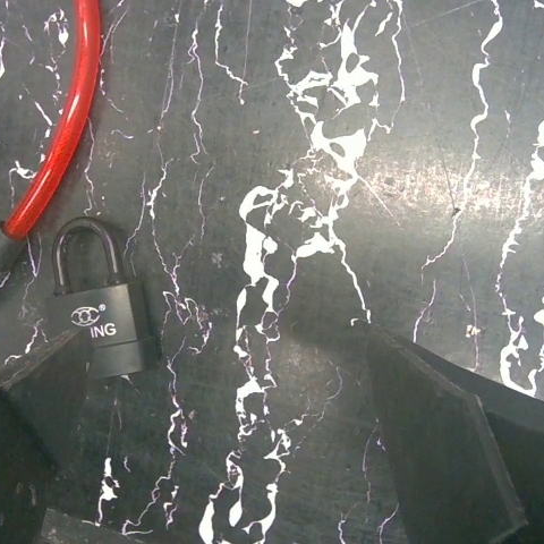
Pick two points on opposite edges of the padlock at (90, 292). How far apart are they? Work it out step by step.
Real size ~ 8.8 cm
Opposite edges: (71, 220), (113, 375)
Size in the image = sqrt((113 - 71)**2 + (375 - 220)**2) = 161 px
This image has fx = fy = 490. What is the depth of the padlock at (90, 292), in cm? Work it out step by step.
Depth = focal length * real size / size in the image = 490 * 8.8 / 161 = 26.8 cm
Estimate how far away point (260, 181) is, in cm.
25.8
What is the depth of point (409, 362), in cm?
11.4
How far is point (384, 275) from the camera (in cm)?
24.6
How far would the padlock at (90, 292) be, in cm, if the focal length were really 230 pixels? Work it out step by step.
Depth = focal length * real size / size in the image = 230 * 8.8 / 161 = 12.6 cm
